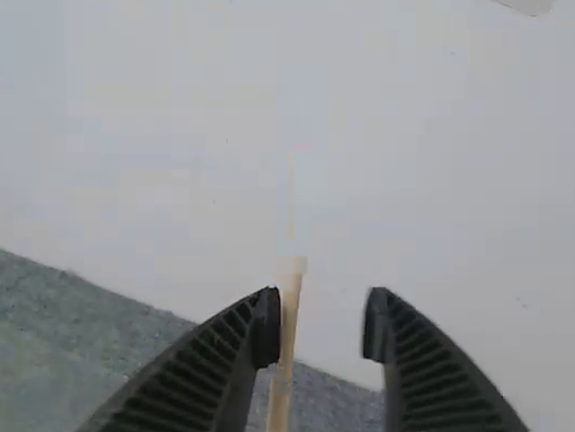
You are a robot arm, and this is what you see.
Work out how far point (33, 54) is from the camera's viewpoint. 40 cm.
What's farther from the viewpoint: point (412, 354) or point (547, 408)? Point (547, 408).
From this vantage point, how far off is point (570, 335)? 37 cm.
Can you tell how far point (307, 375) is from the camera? 42 cm.
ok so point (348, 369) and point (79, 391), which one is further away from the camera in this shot Point (348, 369).
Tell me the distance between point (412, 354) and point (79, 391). 33 cm.
